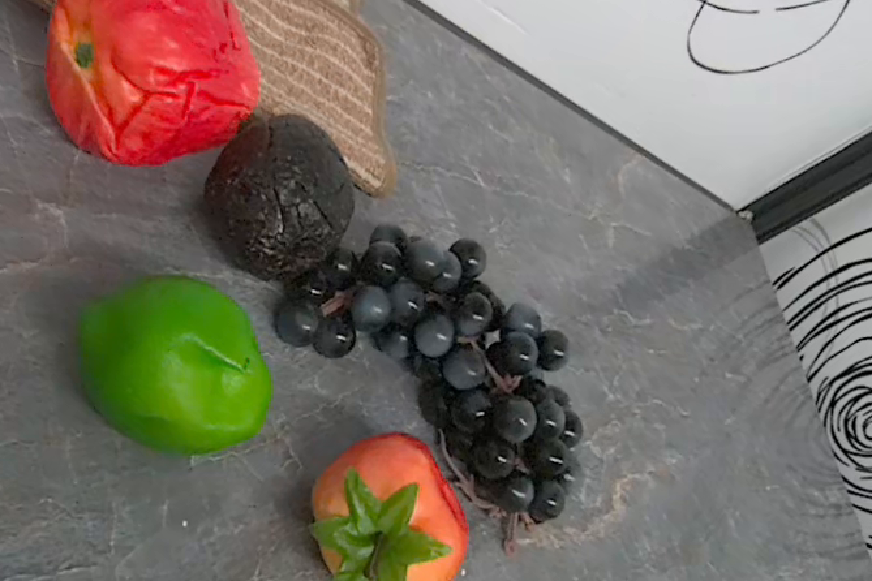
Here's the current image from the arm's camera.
In a horizontally flipped copy of this photo, is the crumpled red apple to the left or right of the strawberry at (x=386, y=520)?
[A] right
[B] left
A
If this photo were mirrored horizontally, which would appear on the right, the strawberry at (x=386, y=520) or the crumpled red apple?
[A] the strawberry
[B] the crumpled red apple
B
